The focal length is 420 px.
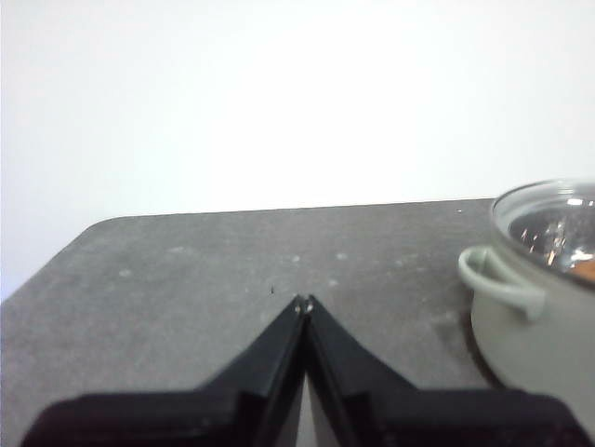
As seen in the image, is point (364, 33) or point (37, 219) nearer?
point (364, 33)

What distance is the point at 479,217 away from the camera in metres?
0.709

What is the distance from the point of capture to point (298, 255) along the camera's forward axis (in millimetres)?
612

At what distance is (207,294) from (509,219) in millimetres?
351

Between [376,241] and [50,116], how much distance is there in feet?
1.901

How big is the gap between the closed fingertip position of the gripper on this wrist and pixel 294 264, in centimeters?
45.8

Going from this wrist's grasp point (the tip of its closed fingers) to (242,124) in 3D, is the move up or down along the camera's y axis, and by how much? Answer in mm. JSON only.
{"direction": "up", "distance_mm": 199}

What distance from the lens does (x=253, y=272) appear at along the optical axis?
1.885 feet

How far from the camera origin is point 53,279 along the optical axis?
0.581 meters

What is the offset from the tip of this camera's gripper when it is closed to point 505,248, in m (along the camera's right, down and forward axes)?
(0.157, -0.008, 0.199)

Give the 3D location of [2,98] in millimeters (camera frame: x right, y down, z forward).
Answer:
(-501, -208, 700)

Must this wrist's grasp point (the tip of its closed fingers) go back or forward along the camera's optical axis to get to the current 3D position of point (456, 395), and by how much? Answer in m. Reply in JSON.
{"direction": "back", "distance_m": 0.077}

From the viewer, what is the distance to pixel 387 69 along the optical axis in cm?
70.0

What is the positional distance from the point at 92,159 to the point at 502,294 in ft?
2.289

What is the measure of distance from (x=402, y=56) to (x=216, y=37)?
11.86 inches

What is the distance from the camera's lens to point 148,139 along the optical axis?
2.405ft

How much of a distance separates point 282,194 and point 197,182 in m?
0.155

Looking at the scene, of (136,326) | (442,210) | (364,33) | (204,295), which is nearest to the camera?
(136,326)

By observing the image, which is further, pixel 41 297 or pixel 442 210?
pixel 442 210

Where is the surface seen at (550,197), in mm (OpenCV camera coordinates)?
(248, -26, 427)

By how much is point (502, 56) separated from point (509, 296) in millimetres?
545

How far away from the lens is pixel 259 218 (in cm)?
75.0

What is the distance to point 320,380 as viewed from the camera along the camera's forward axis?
95 mm

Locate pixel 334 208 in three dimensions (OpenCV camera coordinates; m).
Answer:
(0.055, -0.029, 0.778)

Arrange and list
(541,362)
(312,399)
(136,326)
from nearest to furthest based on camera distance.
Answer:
(312,399) < (541,362) < (136,326)

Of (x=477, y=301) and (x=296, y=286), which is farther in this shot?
(x=296, y=286)

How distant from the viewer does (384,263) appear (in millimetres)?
582
